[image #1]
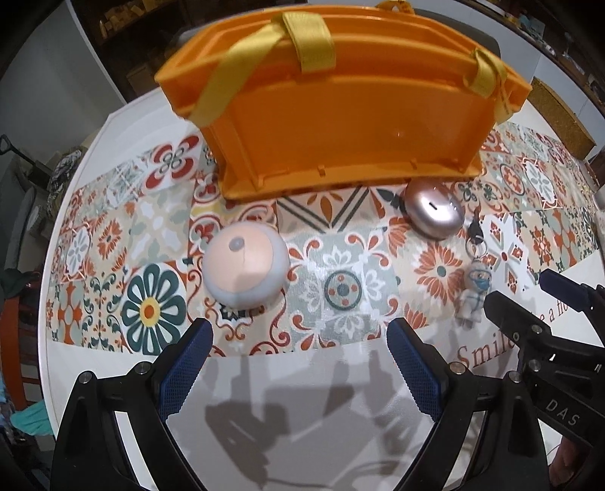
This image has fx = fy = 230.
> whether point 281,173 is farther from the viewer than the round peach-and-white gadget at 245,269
yep
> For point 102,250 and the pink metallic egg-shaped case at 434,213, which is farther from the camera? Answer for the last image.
point 102,250
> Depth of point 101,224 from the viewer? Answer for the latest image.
242mm
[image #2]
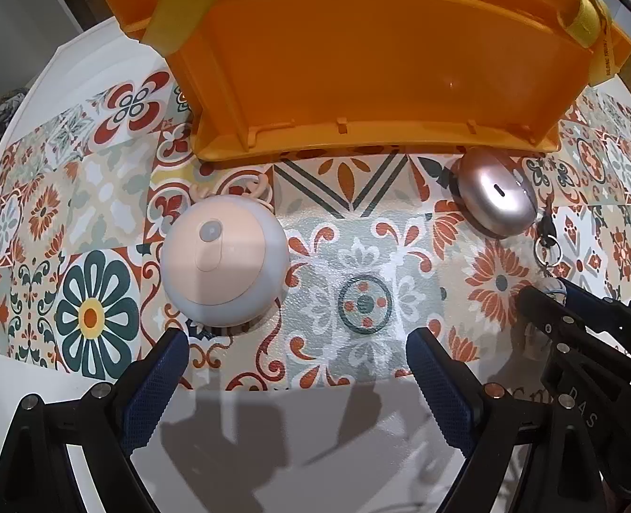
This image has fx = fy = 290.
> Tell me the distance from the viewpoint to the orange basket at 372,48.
111mm
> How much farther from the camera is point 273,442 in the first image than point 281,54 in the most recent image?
33mm
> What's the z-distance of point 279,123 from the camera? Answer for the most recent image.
167mm
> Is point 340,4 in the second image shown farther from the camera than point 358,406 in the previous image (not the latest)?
nope
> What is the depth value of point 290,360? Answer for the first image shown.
168mm
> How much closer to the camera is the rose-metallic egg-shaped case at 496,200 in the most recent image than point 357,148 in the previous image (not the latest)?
39mm
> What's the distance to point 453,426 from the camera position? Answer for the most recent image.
70mm
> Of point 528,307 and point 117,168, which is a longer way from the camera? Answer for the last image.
point 117,168
